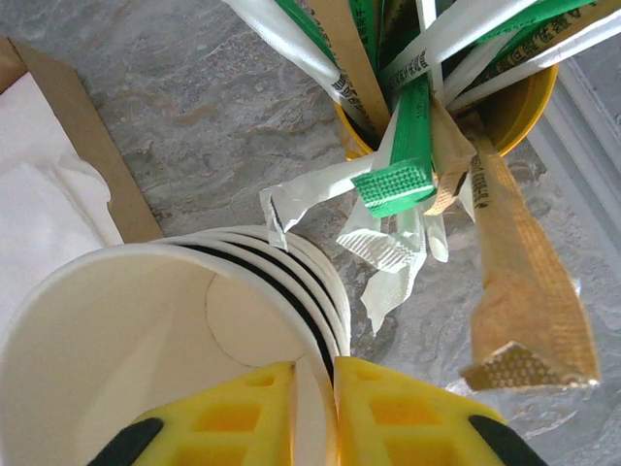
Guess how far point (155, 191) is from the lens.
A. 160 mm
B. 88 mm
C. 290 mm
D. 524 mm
C.
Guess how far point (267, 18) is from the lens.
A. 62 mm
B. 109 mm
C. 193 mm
B.
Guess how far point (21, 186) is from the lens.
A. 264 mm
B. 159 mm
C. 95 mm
A.
